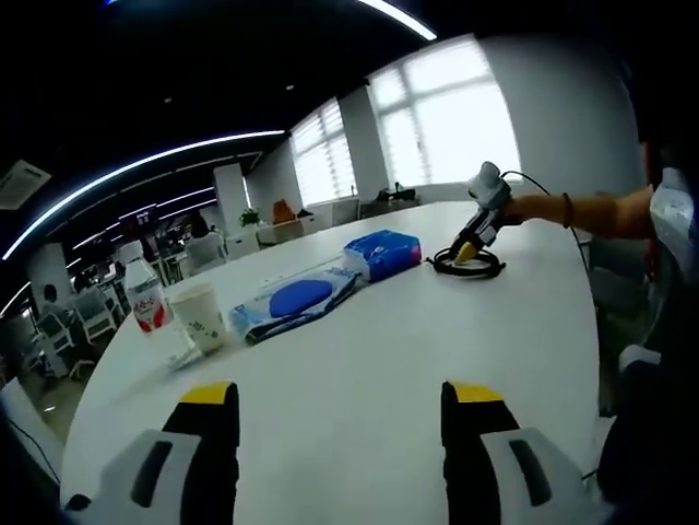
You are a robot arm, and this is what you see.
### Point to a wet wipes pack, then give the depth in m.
(293, 302), 0.4 m

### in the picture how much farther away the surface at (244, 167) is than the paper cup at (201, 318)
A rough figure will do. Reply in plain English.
In this image, the surface at (244, 167) is behind the paper cup at (201, 318) by roughly 5.1 m.

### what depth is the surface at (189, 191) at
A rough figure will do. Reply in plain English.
In this image, the depth of the surface at (189, 191) is roughly 4.5 m.

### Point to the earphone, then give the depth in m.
I don't see any earphone in this image.

